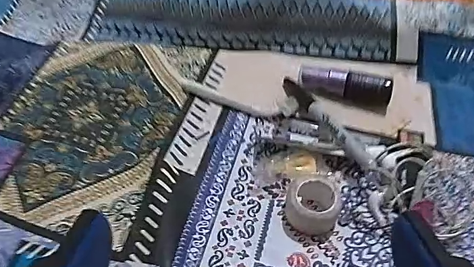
Sliding the tape roll straight sideways out of the frame, which way is the shorter trip, right or left?
Answer:
right
Which side edge, right or left, could the dark purple tube reach only after the longer sideways trip?
Answer:
left
If you cut the photo in half but wanted to keep the dark purple tube, which half would you throw away, left or right?
Answer:
left
Scanning this photo from bottom to top, which of the dark purple tube or the tape roll do you reach last?
Answer:
the dark purple tube
In a left-right mirrored copy of this photo, which side shows the tape roll, left or right?
Answer:
left
